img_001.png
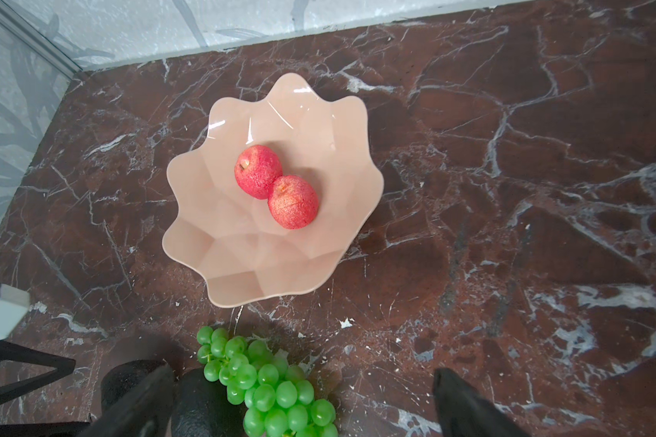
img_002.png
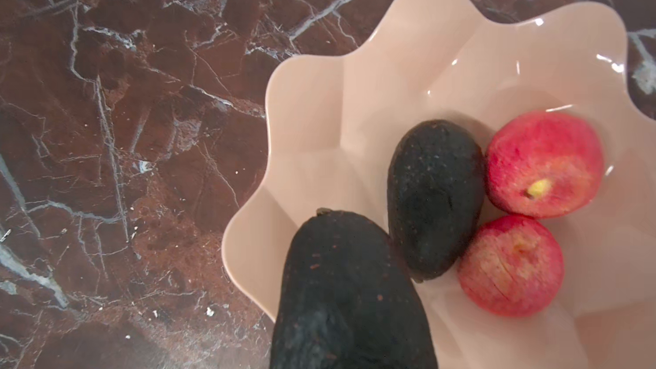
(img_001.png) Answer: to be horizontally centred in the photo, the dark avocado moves right.
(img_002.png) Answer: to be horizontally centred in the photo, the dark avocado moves left.
